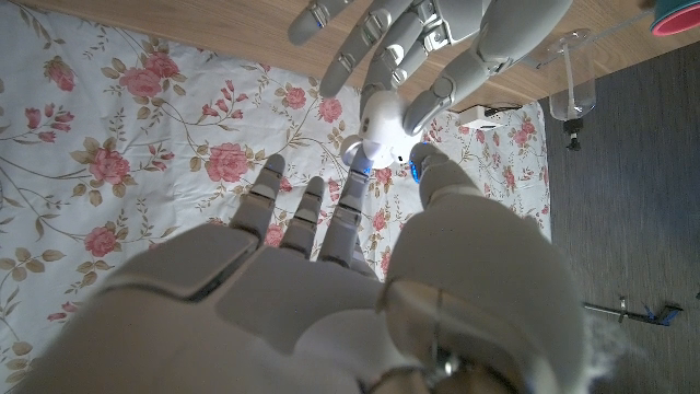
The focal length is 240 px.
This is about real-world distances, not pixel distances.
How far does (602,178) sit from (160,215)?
2102mm

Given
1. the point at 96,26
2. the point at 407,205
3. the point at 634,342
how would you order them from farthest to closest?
the point at 634,342 → the point at 407,205 → the point at 96,26

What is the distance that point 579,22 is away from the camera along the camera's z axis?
0.45 m

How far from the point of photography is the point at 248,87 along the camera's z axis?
539 millimetres

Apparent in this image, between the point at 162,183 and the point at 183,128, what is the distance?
0.11m

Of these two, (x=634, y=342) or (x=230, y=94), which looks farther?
(x=634, y=342)

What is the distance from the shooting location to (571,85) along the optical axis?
19.26 inches

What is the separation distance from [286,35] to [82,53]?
349 mm

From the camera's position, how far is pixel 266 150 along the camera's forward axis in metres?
0.56

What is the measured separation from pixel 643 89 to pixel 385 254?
1.80 metres

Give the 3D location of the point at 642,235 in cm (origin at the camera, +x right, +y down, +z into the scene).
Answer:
(160.2, 15.7, 135.1)

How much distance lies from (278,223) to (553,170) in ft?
5.93

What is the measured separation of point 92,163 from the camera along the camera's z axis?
0.43m

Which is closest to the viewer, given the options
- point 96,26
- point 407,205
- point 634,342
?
point 96,26

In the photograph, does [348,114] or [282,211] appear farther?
[348,114]

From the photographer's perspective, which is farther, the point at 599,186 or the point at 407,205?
the point at 599,186

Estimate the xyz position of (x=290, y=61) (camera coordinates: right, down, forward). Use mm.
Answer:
(-140, -290, 532)

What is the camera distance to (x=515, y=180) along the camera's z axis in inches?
37.17

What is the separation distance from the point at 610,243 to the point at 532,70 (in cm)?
144.8

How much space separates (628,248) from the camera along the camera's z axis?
1.39 m

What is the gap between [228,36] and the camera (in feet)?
1.49

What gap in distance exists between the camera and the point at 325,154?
0.62m

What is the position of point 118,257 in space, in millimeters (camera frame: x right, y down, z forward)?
(-437, 90, 451)
